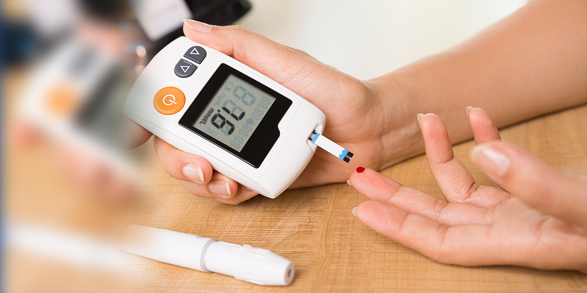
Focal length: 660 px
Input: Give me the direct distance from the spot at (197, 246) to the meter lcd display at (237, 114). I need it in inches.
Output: I'd say 2.8 inches.
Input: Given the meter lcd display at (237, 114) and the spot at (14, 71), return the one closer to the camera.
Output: The spot at (14, 71) sits closer.
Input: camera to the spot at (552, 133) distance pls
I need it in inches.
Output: Somewhere near 13.8 inches.
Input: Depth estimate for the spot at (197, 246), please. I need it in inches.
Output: Looks like 11.4 inches.
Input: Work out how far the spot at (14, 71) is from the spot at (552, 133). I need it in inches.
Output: 10.8 inches
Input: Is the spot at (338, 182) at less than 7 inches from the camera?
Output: No
